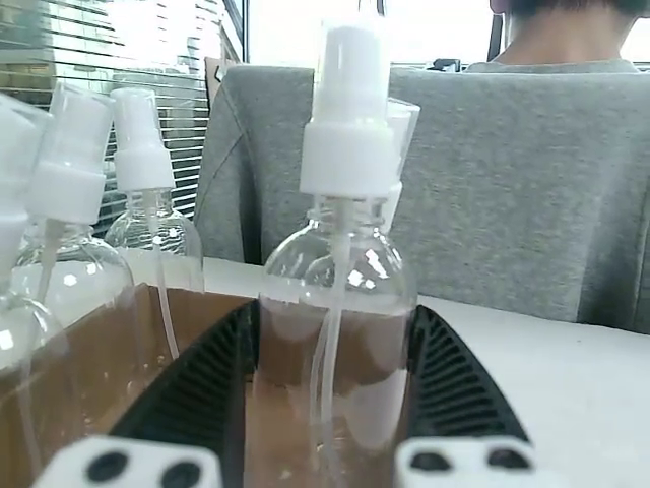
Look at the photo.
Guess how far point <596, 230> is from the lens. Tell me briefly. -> I'd say 0.310 meters.
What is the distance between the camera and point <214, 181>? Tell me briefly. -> The depth is 0.465 meters.
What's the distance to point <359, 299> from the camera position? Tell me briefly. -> Somewhere near 0.115 meters.
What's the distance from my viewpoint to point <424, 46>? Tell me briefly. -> Roughly 1.866 meters.
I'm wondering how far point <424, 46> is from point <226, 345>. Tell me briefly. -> Looks like 1.981 meters.
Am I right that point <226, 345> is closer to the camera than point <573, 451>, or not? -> Yes
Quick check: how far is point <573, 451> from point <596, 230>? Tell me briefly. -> About 0.158 meters apart.
